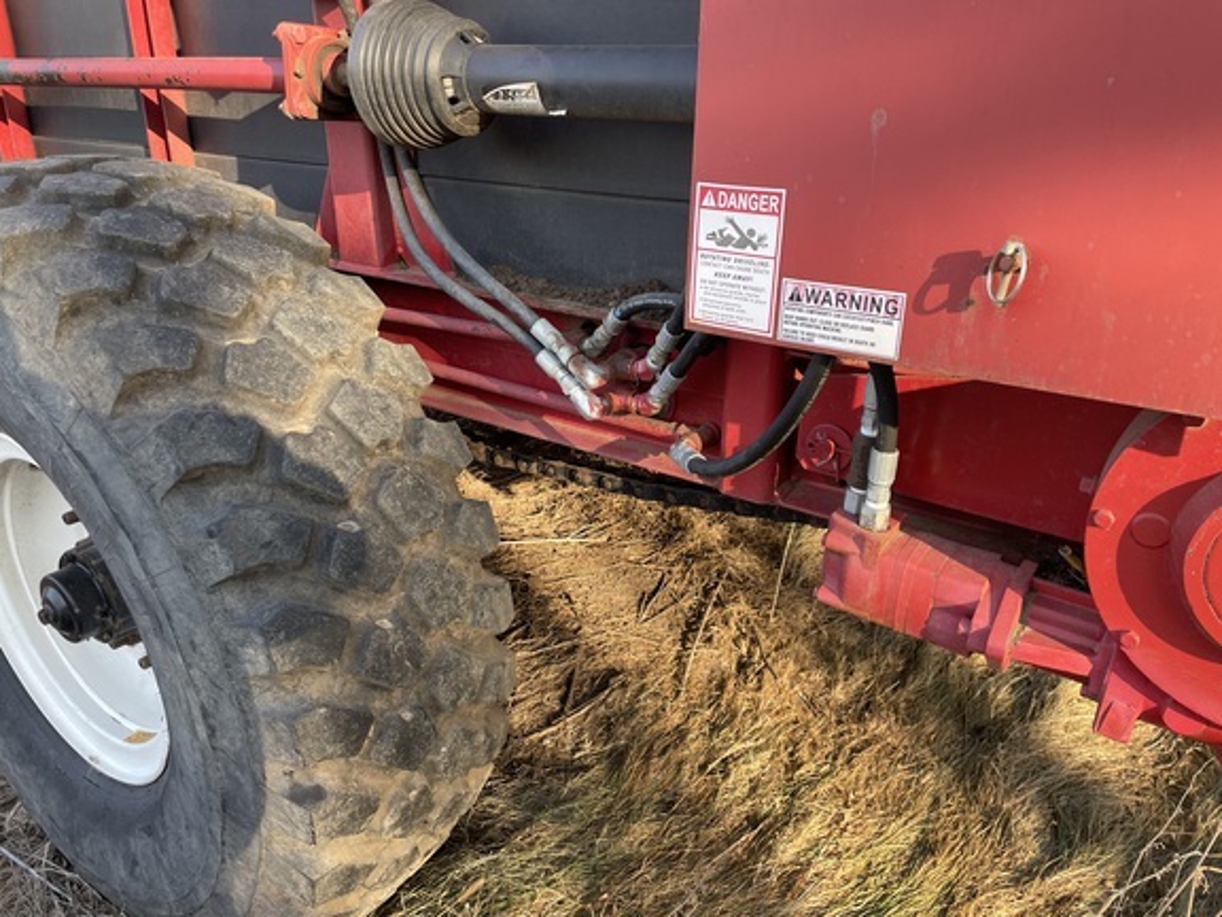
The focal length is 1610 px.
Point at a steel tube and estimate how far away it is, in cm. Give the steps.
Location: (584, 81)
Opposite edges: (463, 75), (694, 83)
Size in pixels = √((694 − 463)² + (83 − 75)²) = 231 px
Physical size ≈ 26.6 cm
Depth = focal length × physical size / size in pixels = 1610 × 26.6 / 231 = 185.4 cm
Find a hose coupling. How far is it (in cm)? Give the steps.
Location: (879, 491)
Opposite edges: (873, 529), (885, 453)
Size in pixels = √((885 − 873)² + (529 − 453)²) = 77 px
Physical size ≈ 8.7 cm
Depth = focal length × physical size / size in pixels = 1610 × 8.7 / 77 = 181.9 cm
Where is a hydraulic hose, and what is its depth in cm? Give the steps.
Location: (478, 304)
Opposite edges: (378, 145), (595, 419)
Size in pixels = √((595 − 378)² + (419 − 145)²) = 350 px
Physical size ≈ 42.5 cm
Depth = focal length × physical size / size in pixels = 1610 × 42.5 / 350 = 195.5 cm
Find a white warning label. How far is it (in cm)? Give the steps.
Location: (737, 255)
Opposite edges: (735, 330), (739, 187)
Size in pixels = √((739 − 735)² + (330 − 187)²) = 143 px
Physical size ≈ 15.1 cm
Depth = focal length × physical size / size in pixels = 1610 × 15.1 / 143 = 170.0 cm
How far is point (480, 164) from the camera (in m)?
2.155
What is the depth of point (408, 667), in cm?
186.3
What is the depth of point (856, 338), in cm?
166.0
